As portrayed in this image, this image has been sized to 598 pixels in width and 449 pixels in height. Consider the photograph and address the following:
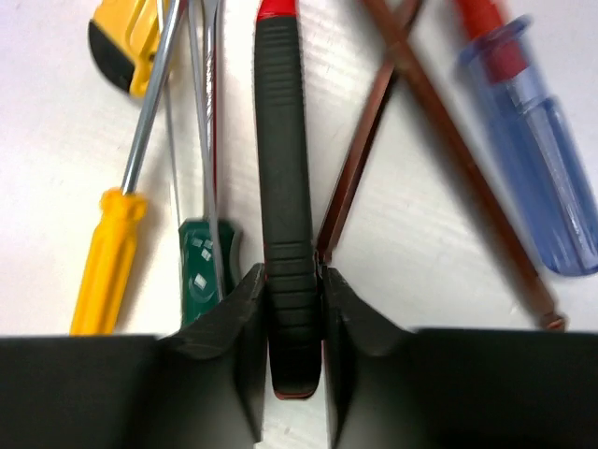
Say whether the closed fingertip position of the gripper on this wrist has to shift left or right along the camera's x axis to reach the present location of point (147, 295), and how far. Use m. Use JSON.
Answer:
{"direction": "left", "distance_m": 0.066}

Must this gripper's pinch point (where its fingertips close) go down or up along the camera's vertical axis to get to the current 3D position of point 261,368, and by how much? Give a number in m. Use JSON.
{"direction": "down", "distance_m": 0.024}

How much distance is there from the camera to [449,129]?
0.465 feet

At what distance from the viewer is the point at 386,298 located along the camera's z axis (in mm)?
158

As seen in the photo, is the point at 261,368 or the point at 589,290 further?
the point at 589,290

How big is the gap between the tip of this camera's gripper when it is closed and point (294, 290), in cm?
3.2

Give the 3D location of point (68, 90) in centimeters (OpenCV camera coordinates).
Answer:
(-9.5, -5.5, 15.2)

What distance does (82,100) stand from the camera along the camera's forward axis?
152mm

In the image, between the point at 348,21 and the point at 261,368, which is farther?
the point at 348,21

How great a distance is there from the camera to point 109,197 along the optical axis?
13.8 cm

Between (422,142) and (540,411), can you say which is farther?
(422,142)

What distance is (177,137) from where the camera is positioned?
153 millimetres

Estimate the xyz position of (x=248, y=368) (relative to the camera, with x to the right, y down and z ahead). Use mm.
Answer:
(-11, 34, 87)

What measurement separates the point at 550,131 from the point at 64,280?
0.696 ft

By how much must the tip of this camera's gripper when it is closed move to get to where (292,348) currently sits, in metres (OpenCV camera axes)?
(-0.001, 0.019, -0.032)

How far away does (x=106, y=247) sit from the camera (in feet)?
0.459

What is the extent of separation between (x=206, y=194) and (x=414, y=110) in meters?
0.091

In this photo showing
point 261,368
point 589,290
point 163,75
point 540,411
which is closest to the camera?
point 540,411

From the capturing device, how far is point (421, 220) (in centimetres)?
15.3

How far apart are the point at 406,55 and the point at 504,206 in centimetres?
7.3

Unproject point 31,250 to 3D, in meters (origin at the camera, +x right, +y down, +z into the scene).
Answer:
(-0.117, 0.012, 0.161)

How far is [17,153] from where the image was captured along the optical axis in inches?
6.14

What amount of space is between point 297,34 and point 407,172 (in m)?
0.069

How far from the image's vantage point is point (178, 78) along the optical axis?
14.9cm

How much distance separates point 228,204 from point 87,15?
0.312ft

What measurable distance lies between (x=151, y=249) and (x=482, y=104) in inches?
5.90

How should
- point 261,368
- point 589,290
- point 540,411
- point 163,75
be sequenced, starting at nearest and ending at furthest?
1. point 540,411
2. point 261,368
3. point 163,75
4. point 589,290
